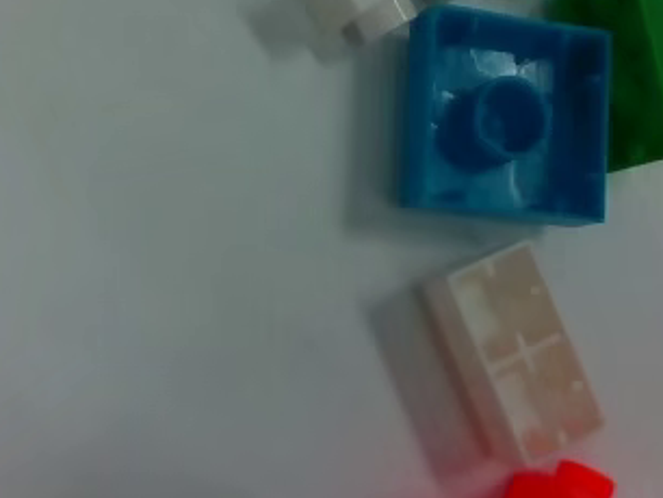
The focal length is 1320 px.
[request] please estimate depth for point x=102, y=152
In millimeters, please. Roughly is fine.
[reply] Depth: 195 mm.
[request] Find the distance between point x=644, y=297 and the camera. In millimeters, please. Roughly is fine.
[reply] That's 227 mm.
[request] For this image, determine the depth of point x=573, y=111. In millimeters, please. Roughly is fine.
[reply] Around 215 mm.
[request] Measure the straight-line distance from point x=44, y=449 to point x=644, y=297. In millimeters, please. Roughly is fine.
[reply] About 103 mm.
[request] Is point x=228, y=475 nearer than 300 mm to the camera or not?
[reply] Yes.
